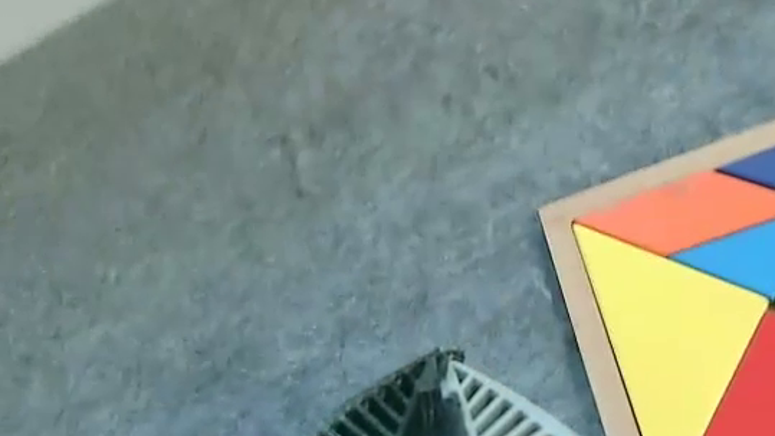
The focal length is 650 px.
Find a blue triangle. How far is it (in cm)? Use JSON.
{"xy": [755, 256], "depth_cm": 20.6}
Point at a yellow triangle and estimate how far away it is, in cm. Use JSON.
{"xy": [679, 324], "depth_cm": 20.8}
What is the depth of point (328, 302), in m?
0.277
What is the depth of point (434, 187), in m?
0.277
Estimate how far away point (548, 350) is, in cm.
23.2
